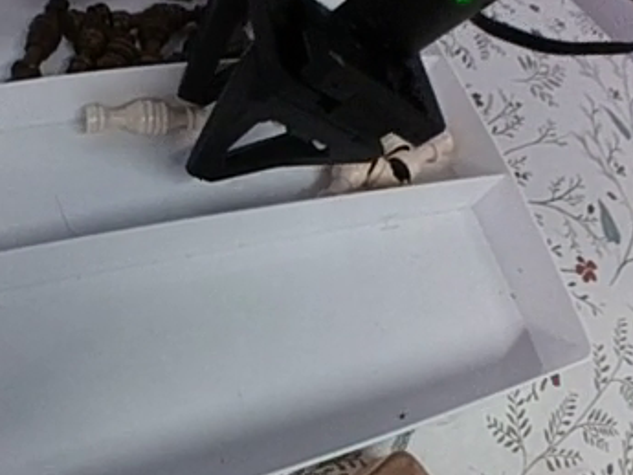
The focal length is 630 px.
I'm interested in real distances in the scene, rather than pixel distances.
Query: Work out how far pixel <186, 417> is from pixel <501, 474>. A rough figure will do. Say it as you would aloud.
Result: Fifteen centimetres
Query: Distance of pixel <507, 433> relative to pixel <369, 439>? A rough figure will do. Say it as you would aloud.
Result: Eight centimetres
Query: Depth-wise, pixel <156, 470> or pixel <501, 474>: which comes first?
Result: Pixel <156, 470>
Query: What's the camera depth reading for pixel <186, 417>? A rough figure will do. Say it as you would aloud.
Result: Twenty-three centimetres
Query: Quick one: depth of pixel <507, 433>? A rough figure will do. Say it as you would aloud.
Result: Twenty-eight centimetres
